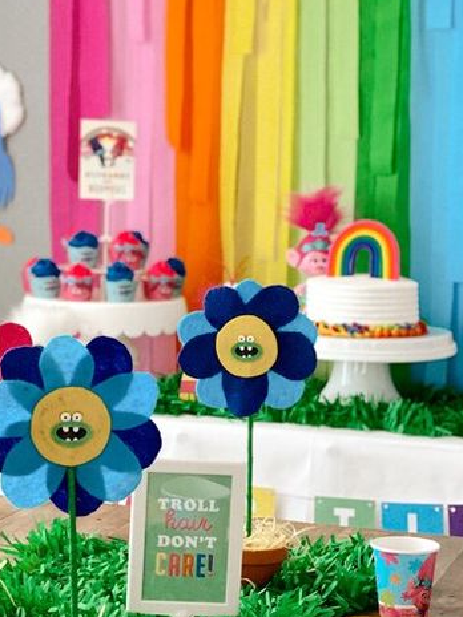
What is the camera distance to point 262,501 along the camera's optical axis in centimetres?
228

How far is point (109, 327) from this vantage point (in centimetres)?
336

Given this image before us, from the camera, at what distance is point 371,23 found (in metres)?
3.51

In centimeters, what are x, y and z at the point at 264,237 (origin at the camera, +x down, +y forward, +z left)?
(-16, 362, -7)

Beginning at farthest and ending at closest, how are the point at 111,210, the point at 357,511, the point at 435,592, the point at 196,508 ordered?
the point at 111,210 → the point at 357,511 → the point at 435,592 → the point at 196,508

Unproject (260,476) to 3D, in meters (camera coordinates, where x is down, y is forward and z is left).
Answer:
(0.34, 3.16, -0.06)

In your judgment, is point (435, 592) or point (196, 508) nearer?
point (196, 508)

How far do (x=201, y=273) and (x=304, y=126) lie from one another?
1.34 feet

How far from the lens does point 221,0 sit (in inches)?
142

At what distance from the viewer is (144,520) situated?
1.69 meters

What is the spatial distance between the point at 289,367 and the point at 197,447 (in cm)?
124

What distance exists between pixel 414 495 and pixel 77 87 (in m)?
1.31

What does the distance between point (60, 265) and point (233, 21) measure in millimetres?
698

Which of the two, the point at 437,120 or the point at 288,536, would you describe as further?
the point at 437,120

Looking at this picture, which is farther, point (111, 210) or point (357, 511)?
point (111, 210)

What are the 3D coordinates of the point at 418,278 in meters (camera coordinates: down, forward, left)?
(-0.07, 3.53, -0.41)

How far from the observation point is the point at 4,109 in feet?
12.4

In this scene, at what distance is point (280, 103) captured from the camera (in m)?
3.58

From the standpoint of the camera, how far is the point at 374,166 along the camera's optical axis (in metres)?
3.50

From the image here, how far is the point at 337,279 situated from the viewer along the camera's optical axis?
3293 mm

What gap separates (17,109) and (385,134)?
0.89m

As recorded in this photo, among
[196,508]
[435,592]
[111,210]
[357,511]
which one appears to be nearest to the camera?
[196,508]

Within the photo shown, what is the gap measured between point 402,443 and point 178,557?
141cm
